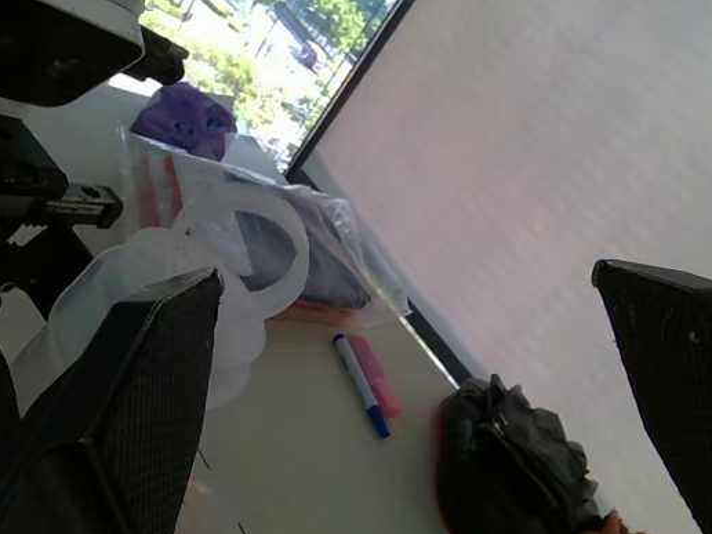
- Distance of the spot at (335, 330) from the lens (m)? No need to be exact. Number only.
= 0.63
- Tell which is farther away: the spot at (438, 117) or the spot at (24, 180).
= spot at (438, 117)
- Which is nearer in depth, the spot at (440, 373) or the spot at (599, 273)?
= spot at (599, 273)
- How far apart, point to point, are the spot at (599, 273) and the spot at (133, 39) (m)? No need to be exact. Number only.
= 0.12
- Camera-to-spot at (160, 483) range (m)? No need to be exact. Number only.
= 0.07
